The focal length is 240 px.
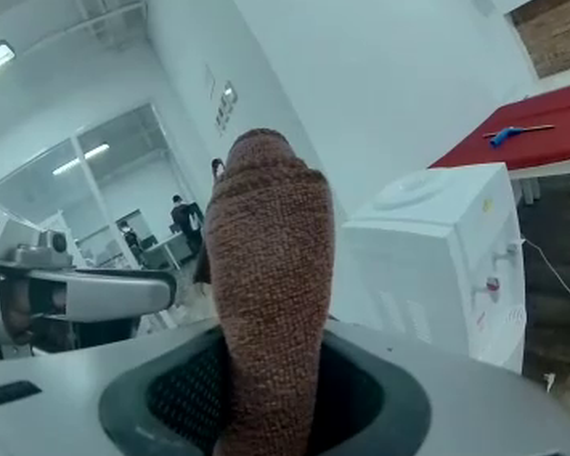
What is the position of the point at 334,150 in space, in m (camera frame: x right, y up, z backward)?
(0.160, 0.244, -0.735)

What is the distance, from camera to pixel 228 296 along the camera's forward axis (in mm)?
72

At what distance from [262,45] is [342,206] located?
57.5 centimetres

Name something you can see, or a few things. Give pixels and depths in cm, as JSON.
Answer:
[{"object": "cloth", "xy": [267, 317], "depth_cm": 6.9}]

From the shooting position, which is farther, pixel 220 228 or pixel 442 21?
pixel 442 21

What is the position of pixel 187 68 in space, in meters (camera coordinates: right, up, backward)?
(-0.683, 1.112, -1.397)

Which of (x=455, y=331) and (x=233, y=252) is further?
(x=455, y=331)

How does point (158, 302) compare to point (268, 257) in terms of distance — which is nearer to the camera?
point (268, 257)

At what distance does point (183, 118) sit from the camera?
223.1 centimetres

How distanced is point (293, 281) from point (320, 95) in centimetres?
78.9

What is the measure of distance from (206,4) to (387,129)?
3.002 feet

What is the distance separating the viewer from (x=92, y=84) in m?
1.82

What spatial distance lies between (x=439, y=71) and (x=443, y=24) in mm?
471

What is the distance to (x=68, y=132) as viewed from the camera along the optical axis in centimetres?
180.4

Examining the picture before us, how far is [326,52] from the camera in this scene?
28.33 inches

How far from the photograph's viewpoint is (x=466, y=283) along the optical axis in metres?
0.35

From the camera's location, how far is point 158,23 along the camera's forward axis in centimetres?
145.0

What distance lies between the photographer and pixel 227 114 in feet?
3.96
